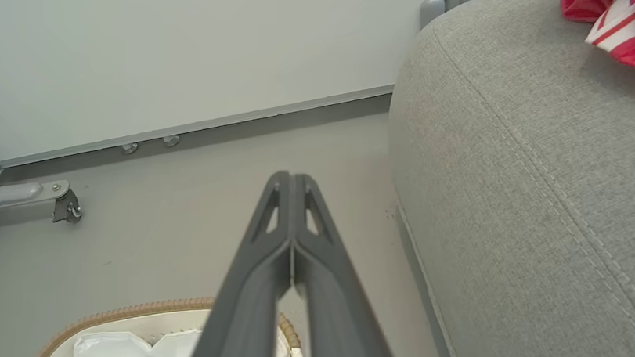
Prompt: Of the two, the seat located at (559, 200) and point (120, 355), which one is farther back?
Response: Point (120, 355), by depth.

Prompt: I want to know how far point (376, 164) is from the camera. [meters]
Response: Maybe 0.671 meters.

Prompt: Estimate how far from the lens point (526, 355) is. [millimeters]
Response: It's 228 millimeters away.

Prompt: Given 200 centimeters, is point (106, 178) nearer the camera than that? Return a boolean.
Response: true

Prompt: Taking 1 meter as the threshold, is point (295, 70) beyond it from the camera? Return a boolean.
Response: false

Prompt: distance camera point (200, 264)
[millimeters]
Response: The depth is 587 millimeters.

